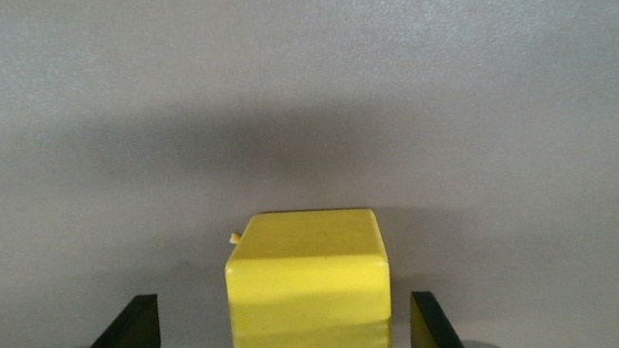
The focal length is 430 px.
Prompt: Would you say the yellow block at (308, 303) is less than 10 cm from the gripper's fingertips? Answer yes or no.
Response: Yes

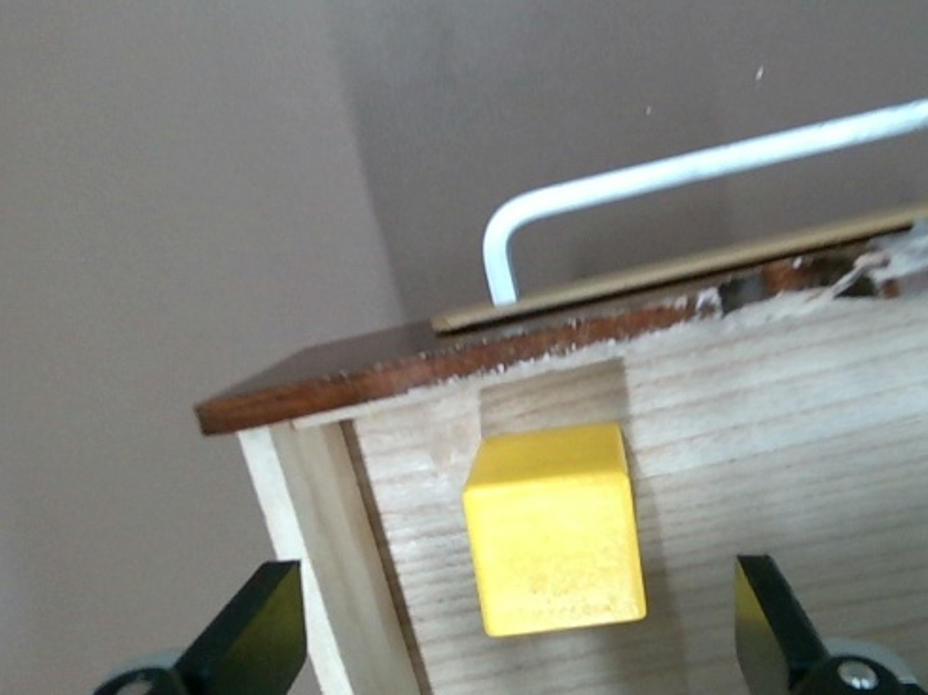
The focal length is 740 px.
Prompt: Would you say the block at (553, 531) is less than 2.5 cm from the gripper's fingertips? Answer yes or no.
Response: No

